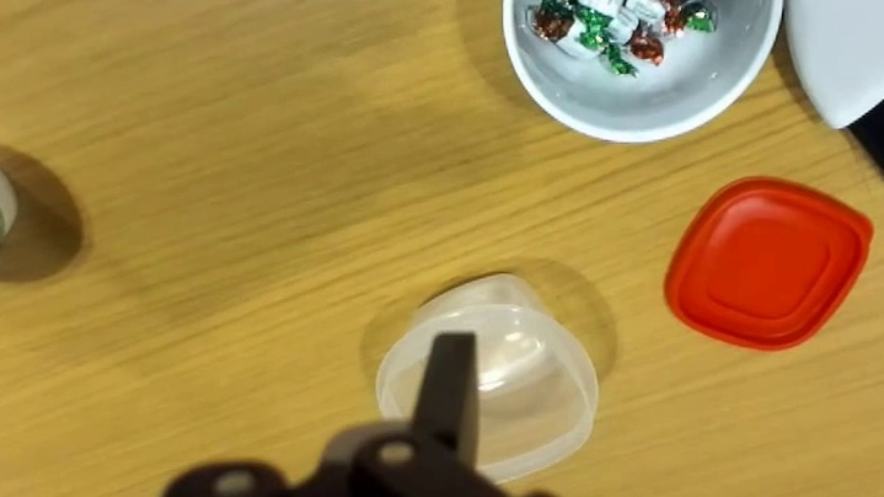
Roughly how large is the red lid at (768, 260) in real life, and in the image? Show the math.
True span: about 11.1 cm
Edges: (728, 341), (805, 188)
Span in pixels = sqrt((805 - 728)^2 + (341 - 188)^2) = 171 px
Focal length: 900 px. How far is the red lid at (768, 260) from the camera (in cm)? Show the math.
Depth = focal length * true span / span in pixels = 900 * 11.1 / 171 = 58.4 cm
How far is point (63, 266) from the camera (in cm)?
52.5
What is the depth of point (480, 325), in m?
0.51
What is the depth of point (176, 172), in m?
0.50
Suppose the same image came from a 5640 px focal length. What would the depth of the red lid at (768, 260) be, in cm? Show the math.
Depth = focal length * true span / span in pixels = 5640 * 11.1 / 171 = 366.1 cm
